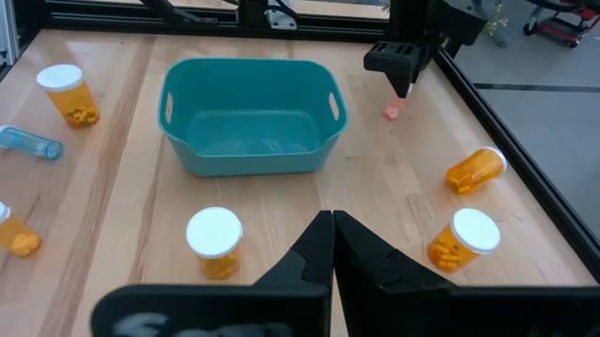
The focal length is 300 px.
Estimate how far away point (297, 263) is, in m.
0.067
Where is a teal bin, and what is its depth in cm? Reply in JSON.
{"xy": [253, 111], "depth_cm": 44.1}
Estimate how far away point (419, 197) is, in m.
0.384
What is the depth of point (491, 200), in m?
0.397
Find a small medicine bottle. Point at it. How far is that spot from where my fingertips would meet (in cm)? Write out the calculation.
Where the fingertips would meet: pixel (330, 221), depth ~ 10.9 cm
Small medicine bottle: pixel (216, 230), depth ~ 25.2 cm
Ahead = object depth - fingertip depth = 25.2 - 10.9 = 14.3 cm
Right of the fingertips ~ -8.1 cm
Down from the fingertips ~ 3.2 cm
Distance = sqrt(ahead**2 + right**2 + down**2) = sqrt(14.3**2 + (-8.1)**2 + 3.2**2) = 16.7 cm
